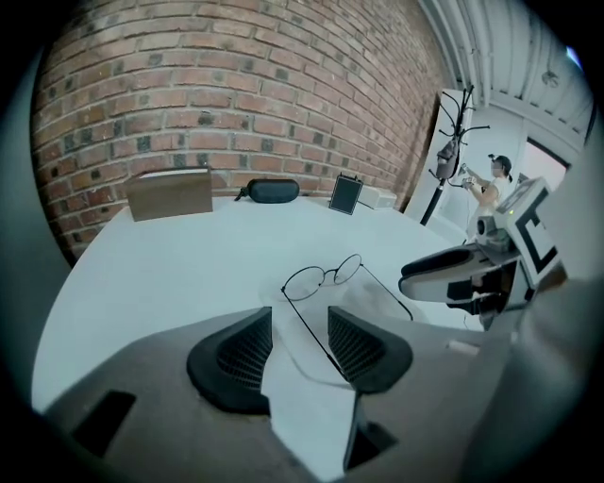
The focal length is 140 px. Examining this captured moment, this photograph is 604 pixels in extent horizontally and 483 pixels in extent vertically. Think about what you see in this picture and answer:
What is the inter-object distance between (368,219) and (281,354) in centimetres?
49.9

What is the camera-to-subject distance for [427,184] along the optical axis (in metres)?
0.95

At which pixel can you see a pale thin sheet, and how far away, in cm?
(377, 304), 19.3 cm

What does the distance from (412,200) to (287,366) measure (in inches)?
58.92

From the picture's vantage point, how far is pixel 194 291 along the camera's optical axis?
150mm

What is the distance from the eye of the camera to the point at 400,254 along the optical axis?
0.33m

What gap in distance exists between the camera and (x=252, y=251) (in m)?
0.23

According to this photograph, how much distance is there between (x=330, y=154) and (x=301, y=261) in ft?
1.66

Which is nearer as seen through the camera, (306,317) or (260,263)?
(306,317)

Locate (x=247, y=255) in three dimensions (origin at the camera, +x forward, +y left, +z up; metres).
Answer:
(0.226, 0.091, -0.030)

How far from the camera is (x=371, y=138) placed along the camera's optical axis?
595 millimetres

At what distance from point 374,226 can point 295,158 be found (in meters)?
0.37

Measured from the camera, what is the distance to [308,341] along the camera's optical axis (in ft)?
0.45

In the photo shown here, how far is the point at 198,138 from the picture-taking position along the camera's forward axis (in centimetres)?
28.7

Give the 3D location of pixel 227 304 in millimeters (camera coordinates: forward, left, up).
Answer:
(150, 90, -81)

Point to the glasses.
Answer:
(326, 274)

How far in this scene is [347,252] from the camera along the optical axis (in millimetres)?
292

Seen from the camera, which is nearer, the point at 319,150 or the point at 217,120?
the point at 217,120

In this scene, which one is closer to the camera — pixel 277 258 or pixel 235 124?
pixel 277 258
